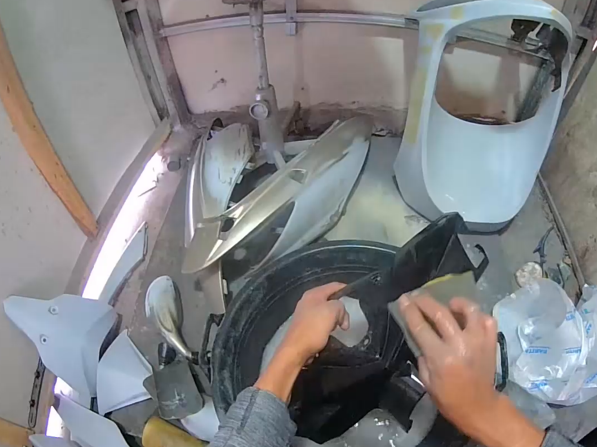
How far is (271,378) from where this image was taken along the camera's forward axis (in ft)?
1.170

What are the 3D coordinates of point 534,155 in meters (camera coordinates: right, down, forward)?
(0.590, -0.196, 0.715)

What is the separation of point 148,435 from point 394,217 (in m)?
0.815

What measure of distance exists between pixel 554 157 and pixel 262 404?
1.138 metres

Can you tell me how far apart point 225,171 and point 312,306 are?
542mm

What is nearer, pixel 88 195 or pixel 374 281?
pixel 374 281

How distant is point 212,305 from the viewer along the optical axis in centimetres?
73.9

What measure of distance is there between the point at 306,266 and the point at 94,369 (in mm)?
570

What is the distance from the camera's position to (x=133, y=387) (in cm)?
62.8

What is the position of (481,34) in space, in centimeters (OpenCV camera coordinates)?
(52.8, -61.8, 83.7)

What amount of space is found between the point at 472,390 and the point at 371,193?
0.764m

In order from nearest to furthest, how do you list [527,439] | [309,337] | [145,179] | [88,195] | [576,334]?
[527,439] → [309,337] → [576,334] → [88,195] → [145,179]

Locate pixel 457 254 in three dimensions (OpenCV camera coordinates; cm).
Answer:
(19.0, 3.5, 37.8)

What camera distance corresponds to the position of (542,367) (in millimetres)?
468

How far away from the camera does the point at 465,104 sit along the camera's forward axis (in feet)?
3.686

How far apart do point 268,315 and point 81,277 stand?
0.581 meters

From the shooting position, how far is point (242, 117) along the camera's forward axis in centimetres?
126.9

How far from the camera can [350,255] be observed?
2.112 ft

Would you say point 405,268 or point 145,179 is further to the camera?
point 145,179

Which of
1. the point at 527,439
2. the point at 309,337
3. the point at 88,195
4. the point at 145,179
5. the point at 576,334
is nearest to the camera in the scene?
the point at 527,439

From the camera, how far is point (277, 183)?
78.4cm

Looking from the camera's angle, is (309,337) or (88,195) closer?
(309,337)

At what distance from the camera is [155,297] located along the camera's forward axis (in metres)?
0.756
